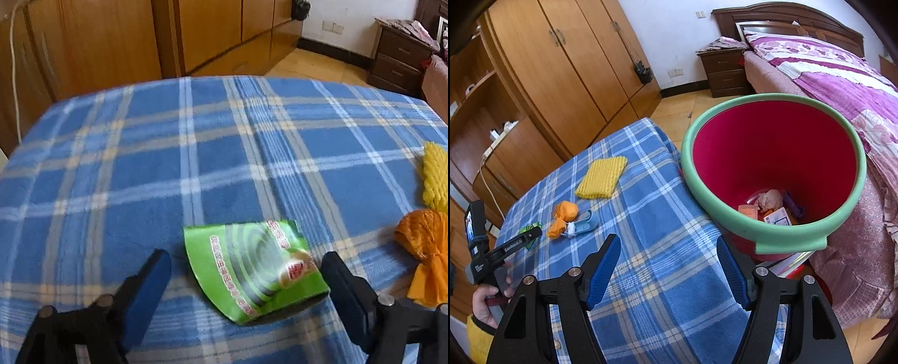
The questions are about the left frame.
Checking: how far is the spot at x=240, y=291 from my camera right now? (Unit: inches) About 4.0in.
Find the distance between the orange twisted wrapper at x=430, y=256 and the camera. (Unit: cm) About 9.1cm.
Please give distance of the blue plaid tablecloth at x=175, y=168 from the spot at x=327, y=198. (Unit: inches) About 4.2in.
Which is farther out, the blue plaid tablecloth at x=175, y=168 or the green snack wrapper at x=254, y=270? The blue plaid tablecloth.
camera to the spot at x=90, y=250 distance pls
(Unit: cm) About 12.4cm.
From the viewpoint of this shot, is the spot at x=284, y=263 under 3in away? No.
